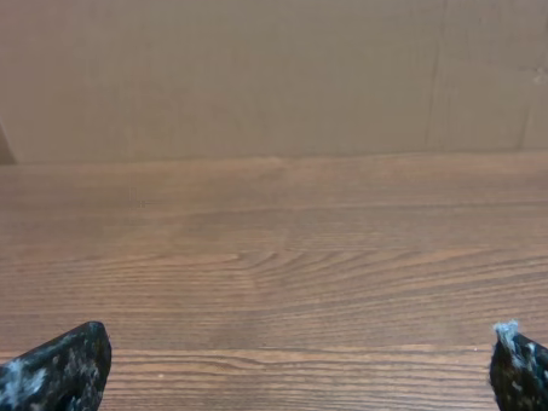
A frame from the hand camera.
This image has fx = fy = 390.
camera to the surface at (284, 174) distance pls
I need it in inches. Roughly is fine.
22 in

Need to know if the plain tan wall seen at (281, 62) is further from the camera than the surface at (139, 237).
Yes

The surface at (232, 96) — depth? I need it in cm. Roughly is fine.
59 cm

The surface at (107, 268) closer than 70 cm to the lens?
Yes

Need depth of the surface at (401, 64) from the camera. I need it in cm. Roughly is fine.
54 cm

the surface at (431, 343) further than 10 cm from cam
Yes

